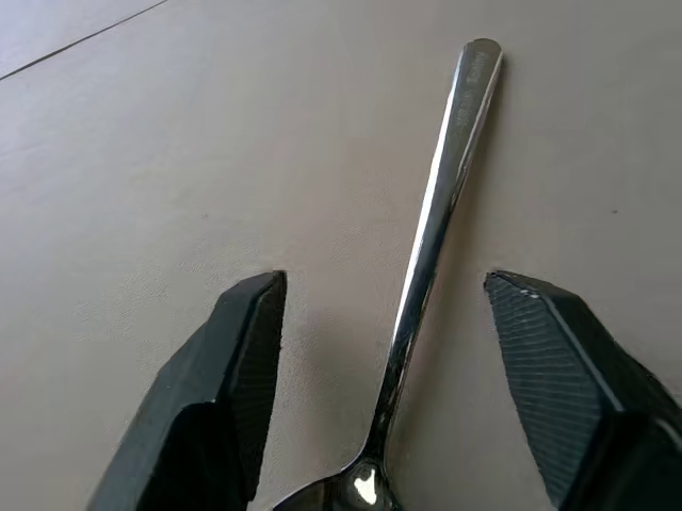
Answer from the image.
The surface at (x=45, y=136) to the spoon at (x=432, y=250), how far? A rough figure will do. The segment joining the surface at (x=45, y=136) and the spoon at (x=432, y=250) has a length of 147 mm.
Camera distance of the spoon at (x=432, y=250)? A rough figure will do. Looking through the camera, the spoon at (x=432, y=250) is about 109 mm away.
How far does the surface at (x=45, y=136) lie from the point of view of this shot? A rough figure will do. Looking through the camera, the surface at (x=45, y=136) is about 154 mm away.
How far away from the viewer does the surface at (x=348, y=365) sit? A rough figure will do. The distance from the camera to the surface at (x=348, y=365) is 101 mm.
